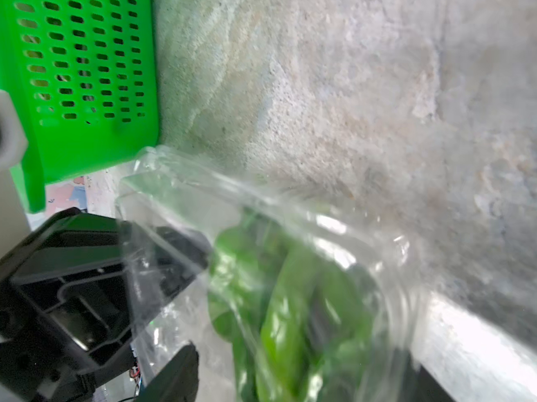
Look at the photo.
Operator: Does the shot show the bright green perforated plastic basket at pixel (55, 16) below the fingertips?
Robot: no
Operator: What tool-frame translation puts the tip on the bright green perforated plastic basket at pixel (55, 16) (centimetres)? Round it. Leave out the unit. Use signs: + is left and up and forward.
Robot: [14, 11, 12]
